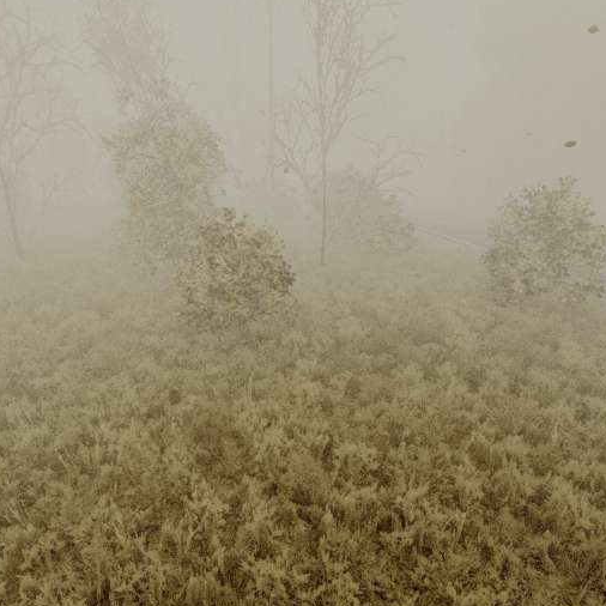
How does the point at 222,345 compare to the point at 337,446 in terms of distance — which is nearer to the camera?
the point at 337,446

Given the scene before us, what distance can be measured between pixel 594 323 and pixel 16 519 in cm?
1220

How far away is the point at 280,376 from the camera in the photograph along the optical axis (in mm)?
6315

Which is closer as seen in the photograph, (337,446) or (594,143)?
(337,446)

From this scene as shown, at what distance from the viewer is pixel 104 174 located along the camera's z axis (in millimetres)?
27173

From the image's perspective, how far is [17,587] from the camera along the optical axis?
3.50m

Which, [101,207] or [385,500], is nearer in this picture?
[385,500]

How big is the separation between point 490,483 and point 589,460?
5.49 ft

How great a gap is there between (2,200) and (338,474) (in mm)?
22142

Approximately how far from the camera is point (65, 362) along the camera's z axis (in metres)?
7.02

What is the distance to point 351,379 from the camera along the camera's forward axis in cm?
711

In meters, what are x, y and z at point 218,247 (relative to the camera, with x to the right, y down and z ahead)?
(-1.69, -1.08, 7.69)

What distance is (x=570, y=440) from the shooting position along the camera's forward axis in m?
5.61

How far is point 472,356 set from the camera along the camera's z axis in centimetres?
749

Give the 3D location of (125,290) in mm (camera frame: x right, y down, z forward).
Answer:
(-5160, -330, 11019)

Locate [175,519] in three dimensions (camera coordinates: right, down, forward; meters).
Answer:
(-1.51, 2.55, 4.30)

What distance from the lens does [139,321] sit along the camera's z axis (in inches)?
334

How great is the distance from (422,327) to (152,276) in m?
8.07

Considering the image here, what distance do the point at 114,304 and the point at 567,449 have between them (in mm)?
9939

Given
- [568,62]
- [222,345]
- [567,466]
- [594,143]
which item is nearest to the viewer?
[567,466]

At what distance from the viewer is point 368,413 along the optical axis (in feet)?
18.8

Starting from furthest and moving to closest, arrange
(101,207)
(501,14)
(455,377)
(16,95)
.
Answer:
1. (501,14)
2. (101,207)
3. (16,95)
4. (455,377)
